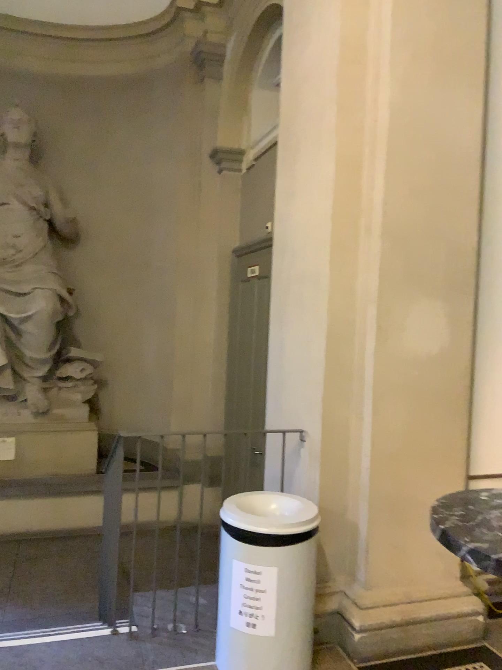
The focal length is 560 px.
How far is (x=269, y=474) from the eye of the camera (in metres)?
3.31

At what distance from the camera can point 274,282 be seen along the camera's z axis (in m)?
3.42

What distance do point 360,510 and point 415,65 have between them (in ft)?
7.14

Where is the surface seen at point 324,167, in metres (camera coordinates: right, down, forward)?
(0.39, -0.83, 2.89)

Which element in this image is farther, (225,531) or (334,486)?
(334,486)

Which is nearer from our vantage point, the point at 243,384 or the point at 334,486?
the point at 334,486

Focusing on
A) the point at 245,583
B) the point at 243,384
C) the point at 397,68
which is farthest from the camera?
the point at 243,384

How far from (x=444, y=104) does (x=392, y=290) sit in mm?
968

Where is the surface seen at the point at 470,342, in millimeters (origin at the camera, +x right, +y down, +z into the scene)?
(1152, 79, 2908)

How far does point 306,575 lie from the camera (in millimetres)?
2441

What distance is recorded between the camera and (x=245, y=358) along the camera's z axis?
15.6ft

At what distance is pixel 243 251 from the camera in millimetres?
4961

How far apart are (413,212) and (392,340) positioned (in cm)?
64

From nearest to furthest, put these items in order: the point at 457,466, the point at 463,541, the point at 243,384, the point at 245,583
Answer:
the point at 463,541 → the point at 245,583 → the point at 457,466 → the point at 243,384

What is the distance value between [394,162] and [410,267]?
0.51 meters

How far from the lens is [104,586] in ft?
10.8

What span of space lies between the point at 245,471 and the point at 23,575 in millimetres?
1882

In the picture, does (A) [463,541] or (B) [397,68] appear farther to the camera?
(B) [397,68]

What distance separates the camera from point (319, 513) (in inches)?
115

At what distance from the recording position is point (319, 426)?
2.90m

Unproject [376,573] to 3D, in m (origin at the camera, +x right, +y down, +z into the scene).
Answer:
(0.62, 1.20, 2.71)

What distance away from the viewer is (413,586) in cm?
276

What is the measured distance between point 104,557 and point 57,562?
1577 millimetres
